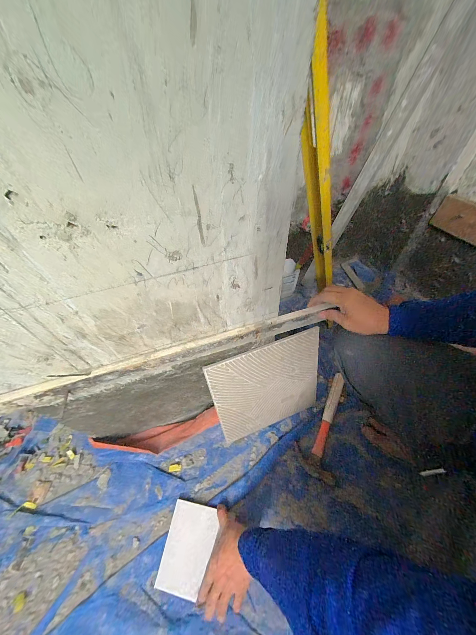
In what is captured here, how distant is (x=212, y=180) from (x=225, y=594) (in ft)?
2.277

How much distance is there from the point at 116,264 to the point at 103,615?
70.4 cm

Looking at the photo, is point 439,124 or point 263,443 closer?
point 263,443

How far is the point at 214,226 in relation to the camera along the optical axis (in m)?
0.275

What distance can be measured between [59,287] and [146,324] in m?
0.121

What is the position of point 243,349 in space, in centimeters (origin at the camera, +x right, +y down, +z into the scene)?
(1.3, 7.5, 51.3)

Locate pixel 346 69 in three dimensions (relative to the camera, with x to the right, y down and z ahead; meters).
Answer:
(0.310, -0.707, 0.627)

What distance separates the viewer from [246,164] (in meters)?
0.241

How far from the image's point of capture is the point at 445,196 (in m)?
0.786

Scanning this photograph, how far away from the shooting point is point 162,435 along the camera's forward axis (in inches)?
24.36

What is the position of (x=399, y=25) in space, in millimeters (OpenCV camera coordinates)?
(412, -743, 560)

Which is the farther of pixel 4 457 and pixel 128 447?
pixel 4 457

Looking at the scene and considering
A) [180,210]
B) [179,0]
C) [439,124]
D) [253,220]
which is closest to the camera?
[179,0]

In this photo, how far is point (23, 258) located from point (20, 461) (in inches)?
28.72

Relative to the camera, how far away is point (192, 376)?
51.9 centimetres

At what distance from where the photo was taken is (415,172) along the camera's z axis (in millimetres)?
833

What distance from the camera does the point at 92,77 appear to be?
0.163 m

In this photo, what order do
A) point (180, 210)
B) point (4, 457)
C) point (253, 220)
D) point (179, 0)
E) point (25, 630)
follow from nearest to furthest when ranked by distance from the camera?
point (179, 0), point (180, 210), point (253, 220), point (25, 630), point (4, 457)

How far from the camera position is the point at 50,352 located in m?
0.331

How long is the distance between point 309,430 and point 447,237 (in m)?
0.901

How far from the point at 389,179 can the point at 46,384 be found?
124.6cm

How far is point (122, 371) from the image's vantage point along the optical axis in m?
0.392

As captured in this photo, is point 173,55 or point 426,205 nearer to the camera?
point 173,55
